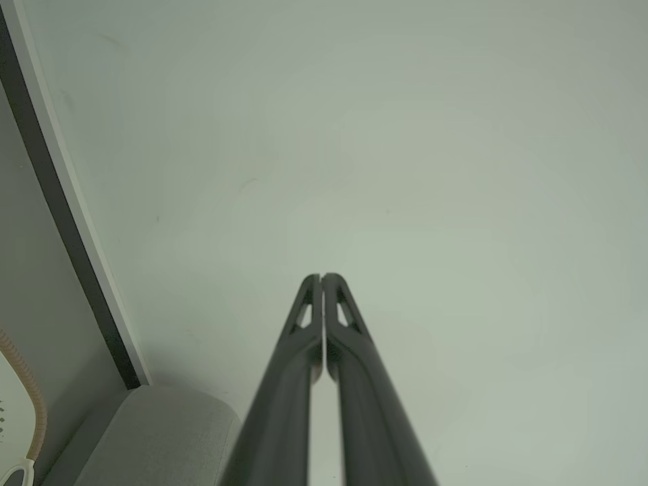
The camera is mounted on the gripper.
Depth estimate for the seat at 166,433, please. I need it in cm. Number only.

60

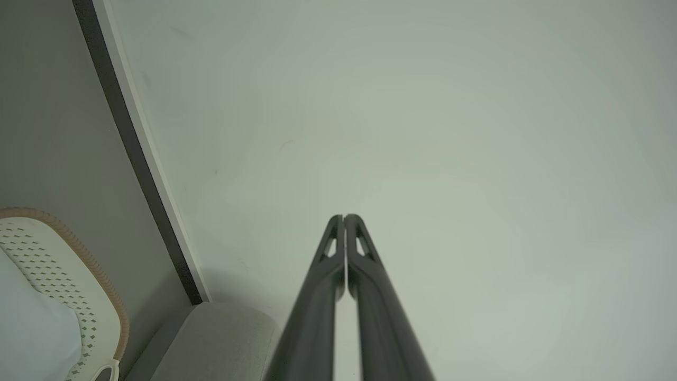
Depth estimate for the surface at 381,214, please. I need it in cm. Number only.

65

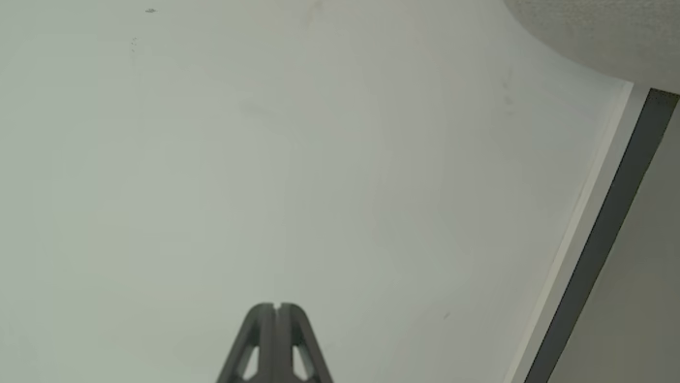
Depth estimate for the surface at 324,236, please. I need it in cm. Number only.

59

